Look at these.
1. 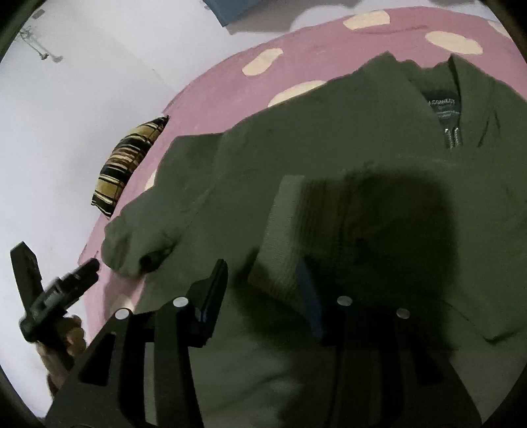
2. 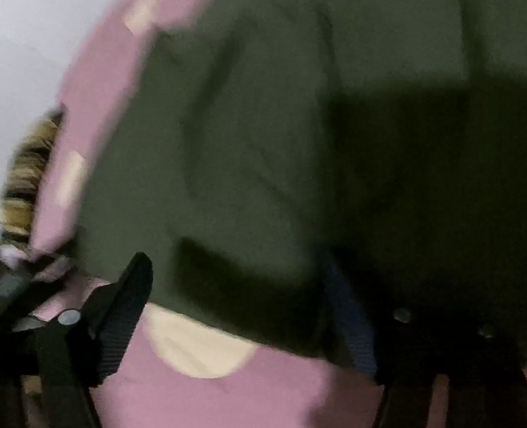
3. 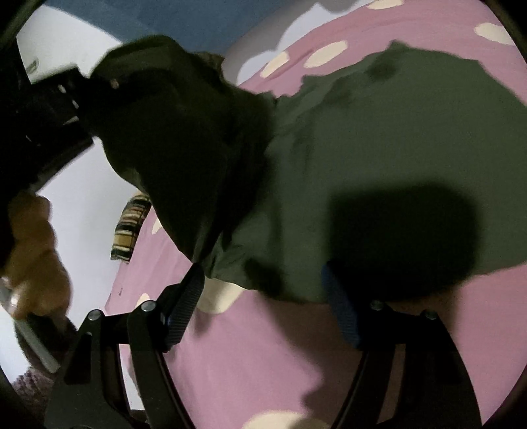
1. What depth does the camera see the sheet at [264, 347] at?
~5.1 inches.
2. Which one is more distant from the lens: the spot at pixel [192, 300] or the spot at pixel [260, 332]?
The spot at pixel [260, 332].
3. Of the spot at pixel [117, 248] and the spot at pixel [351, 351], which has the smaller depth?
The spot at pixel [351, 351].
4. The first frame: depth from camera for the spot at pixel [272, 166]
~6.9 inches.
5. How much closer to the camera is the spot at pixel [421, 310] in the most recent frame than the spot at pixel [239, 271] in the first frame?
2.7 inches.
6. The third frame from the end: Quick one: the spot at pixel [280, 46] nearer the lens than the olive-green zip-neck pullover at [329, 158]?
No.
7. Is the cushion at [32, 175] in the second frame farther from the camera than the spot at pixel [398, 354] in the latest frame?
Yes.
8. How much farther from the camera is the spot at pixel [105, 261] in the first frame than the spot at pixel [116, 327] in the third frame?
9.8 inches.
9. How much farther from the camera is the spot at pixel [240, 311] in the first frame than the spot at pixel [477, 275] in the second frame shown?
1.7 inches.
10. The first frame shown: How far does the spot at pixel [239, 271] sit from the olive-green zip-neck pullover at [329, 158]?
~4.2 inches.
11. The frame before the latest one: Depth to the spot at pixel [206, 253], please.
~6.5 inches.
